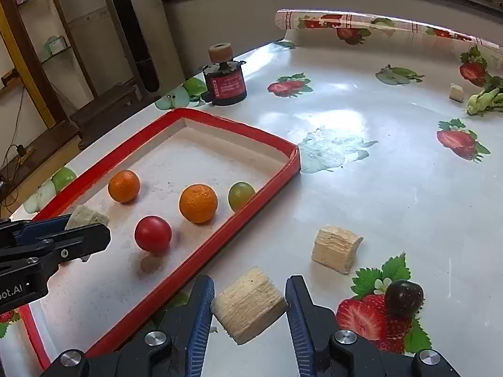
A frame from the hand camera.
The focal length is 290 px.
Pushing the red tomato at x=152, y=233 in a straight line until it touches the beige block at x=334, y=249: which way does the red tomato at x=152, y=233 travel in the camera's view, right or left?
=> right
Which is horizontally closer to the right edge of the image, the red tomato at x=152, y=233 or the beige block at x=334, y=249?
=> the beige block
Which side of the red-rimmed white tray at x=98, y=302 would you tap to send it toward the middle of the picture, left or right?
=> left
